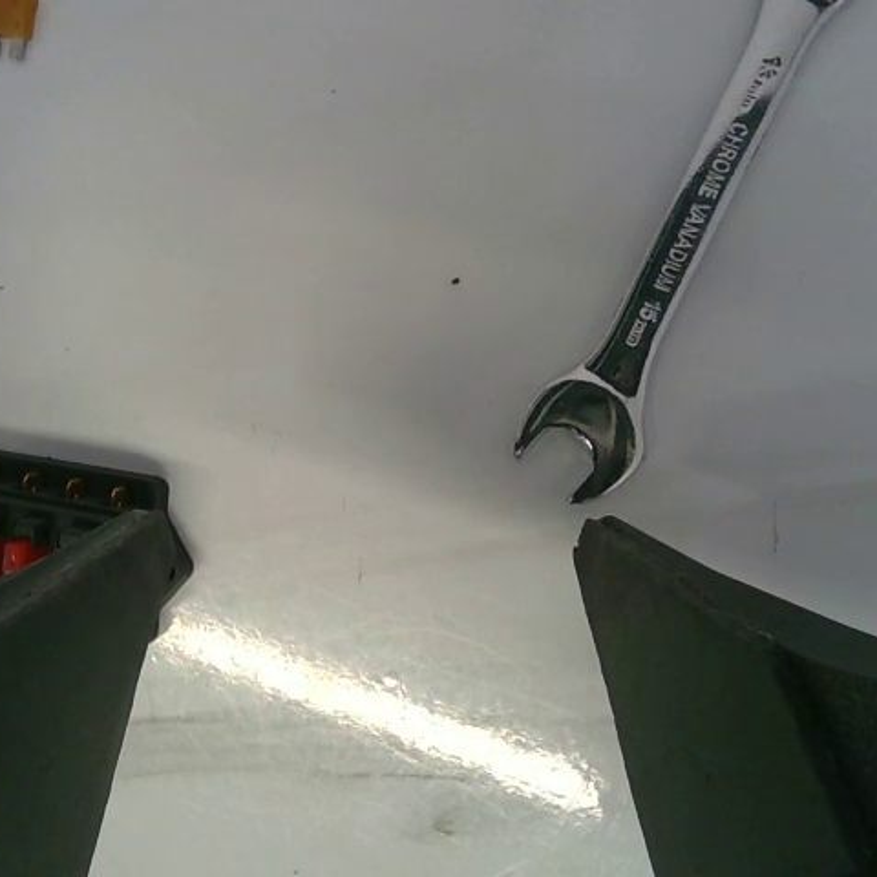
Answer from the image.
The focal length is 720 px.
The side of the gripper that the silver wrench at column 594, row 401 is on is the right.
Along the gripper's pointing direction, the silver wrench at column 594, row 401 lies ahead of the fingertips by 2 in.
